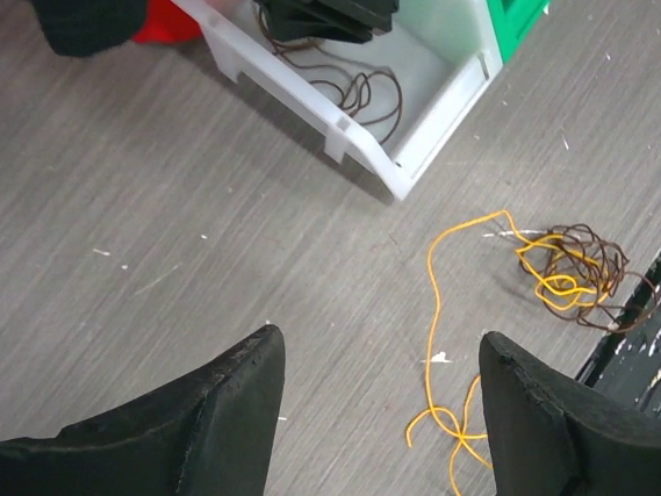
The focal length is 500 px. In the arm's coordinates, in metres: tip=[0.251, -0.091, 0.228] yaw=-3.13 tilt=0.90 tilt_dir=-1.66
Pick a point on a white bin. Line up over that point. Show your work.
White bin: pixel (437, 48)
Spot straight below the gripper: (345, 308)
Gap right in the picture ≈ 0.062 m
Gap up in the picture ≈ 0.185 m
Picture right, in the arm's axes = (cos(yaw), sin(yaw)) = (cos(-3.13), sin(-3.13)) = (-1.000, -0.012)
Picture up, in the arm's axes = (-sin(yaw), cos(yaw)) = (0.012, -1.000)
Move = gap right × picture right + gap up × picture up = 0.062 × (-1.000, -0.012) + 0.185 × (0.012, -1.000) = (-0.060, -0.186) m
New position = tip + move = (0.251, -0.091) + (-0.060, -0.186) = (0.191, -0.277) m
Length of the move = √((-0.060)² + (-0.186)²) = 0.195 m
Lined up before the move (within 0.02 m)? 0.195 ≥ 0.02, so no
